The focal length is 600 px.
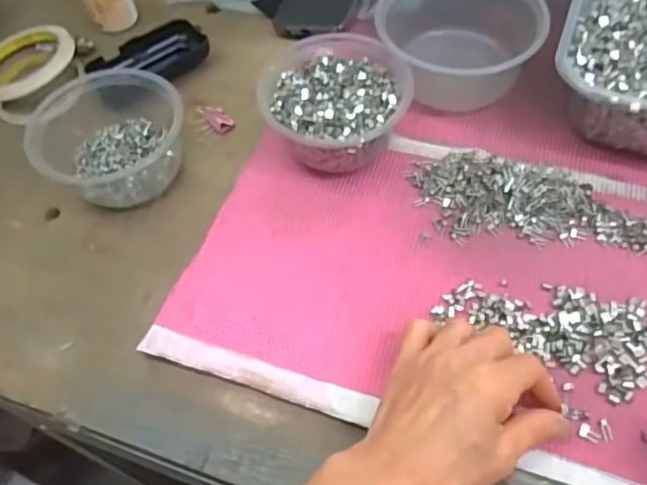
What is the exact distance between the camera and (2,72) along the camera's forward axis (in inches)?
22.89

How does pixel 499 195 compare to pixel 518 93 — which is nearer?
pixel 499 195

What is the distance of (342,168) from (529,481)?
0.821 feet

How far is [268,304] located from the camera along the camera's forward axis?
42.7cm

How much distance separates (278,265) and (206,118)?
6.53 inches

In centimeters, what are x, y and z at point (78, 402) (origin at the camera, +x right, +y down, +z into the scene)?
(-16.3, 10.7, 40.9)

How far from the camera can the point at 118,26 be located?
0.606 meters

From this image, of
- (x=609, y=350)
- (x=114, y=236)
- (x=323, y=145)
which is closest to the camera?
(x=609, y=350)

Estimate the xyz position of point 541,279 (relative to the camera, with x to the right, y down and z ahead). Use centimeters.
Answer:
(15.4, 2.6, 41.4)

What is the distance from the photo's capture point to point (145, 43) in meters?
0.568

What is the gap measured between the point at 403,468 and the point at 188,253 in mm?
246

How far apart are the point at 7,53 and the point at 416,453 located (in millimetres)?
540

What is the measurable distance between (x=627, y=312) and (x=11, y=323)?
0.432m

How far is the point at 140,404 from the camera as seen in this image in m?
0.404

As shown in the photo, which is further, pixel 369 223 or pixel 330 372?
pixel 369 223

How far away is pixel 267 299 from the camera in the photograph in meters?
0.429

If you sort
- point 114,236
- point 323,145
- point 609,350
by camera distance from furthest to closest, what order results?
point 114,236 > point 323,145 > point 609,350

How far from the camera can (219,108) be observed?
0.535 m

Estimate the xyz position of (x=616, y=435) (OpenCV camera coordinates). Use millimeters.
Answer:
(178, 118, 354)

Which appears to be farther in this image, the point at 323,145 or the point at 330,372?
the point at 323,145

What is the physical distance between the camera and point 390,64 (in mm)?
472

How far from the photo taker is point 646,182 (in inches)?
17.79

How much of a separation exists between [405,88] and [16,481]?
0.851 metres
